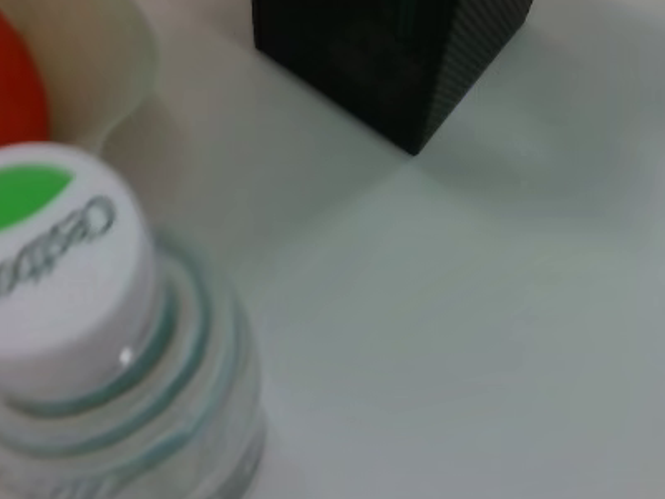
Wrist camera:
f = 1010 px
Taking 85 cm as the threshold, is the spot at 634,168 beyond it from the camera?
No
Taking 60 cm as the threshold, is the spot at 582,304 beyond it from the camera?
No
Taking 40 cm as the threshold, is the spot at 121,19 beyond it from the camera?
No
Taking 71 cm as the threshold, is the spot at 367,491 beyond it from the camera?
No
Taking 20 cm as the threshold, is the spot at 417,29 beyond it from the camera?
Yes
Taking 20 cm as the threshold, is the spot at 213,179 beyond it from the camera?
Yes
